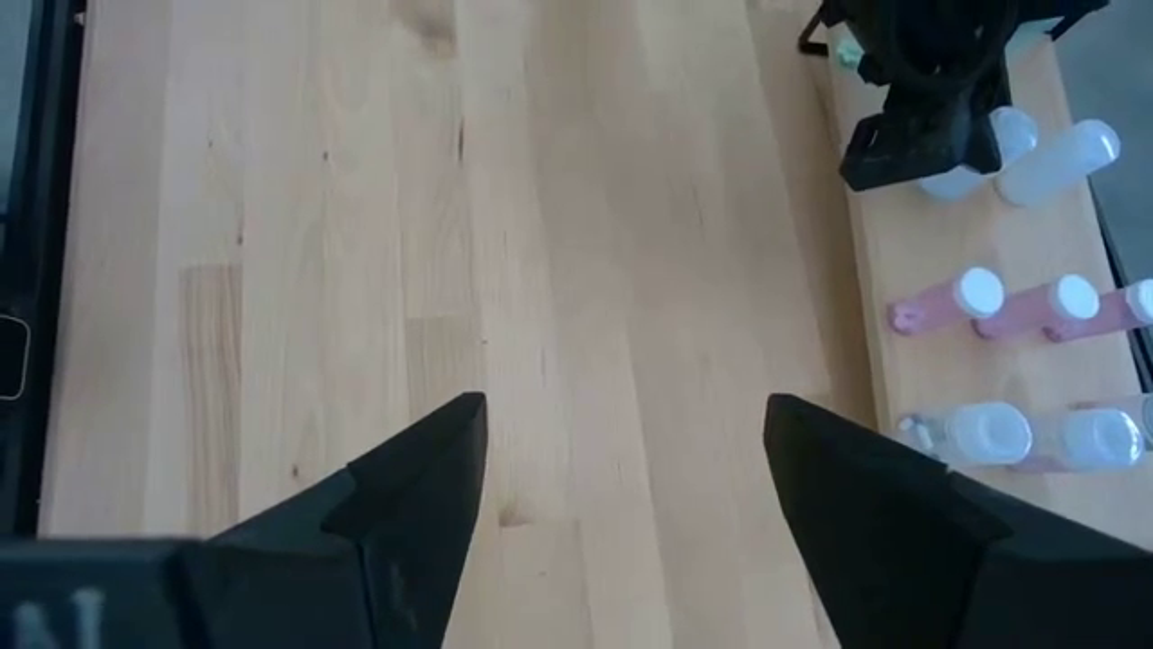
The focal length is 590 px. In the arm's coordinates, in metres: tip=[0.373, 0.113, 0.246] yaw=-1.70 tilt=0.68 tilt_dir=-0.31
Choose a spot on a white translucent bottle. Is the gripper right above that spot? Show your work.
White translucent bottle: at (1087, 440)
Going straight down, the gripper lands at: (535, 479)
Offset right in the image ~ 0.290 m
Offset up in the image ~ 0.018 m
Image right, in the arm's axes = (cos(yaw), sin(yaw)) = (cos(-1.70), sin(-1.70)) = (-0.129, -0.992)
Image up, in the arm's axes = (-sin(yaw), cos(yaw)) = (0.992, -0.129)
Move = offset right * image right + offset up * image up = 0.290 * (-0.129, -0.992) + 0.018 * (0.992, -0.129) = (-0.020, -0.290) m
Target = tip + move = (0.373, 0.113) + (-0.020, -0.290) = (0.353, -0.177) m
Length of the move = sqrt((-0.020)**2 + (-0.290)**2) = 0.291 m
Lined up (within 0.02 m)? 0.291 >= 0.02, so no
